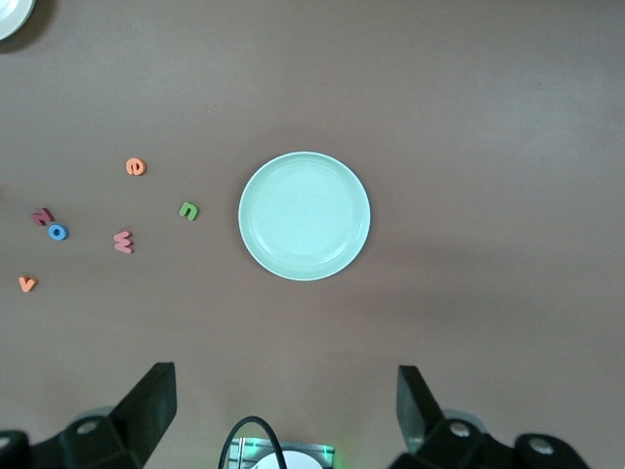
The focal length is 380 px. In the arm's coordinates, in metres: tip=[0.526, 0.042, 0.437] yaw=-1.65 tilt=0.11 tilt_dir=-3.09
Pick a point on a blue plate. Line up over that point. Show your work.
Blue plate: pixel (305, 212)
Spot straight below the gripper: (300, 212)
Offset right in the picture ≈ 0.007 m
Offset up in the picture ≈ 0.001 m
Picture right, in the arm's axes = (cos(yaw), sin(yaw)) = (cos(-1.65), sin(-1.65)) = (-0.079, -0.997)
Picture up, in the arm's axes = (-sin(yaw), cos(yaw)) = (0.997, -0.079)
Move = offset right × picture right + offset up × picture up = 0.007 × (-0.079, -0.997) + 0.001 × (0.997, -0.079) = (0.000, -0.007) m
Target = tip + move = (0.526, 0.042) + (0.000, -0.007) = (0.526, 0.035) m
Length of the move = √(0.000² + (-0.007)²) = 0.007 m
Lined up before the move (within 0.02 m)? 0.007 < 0.02, so yes
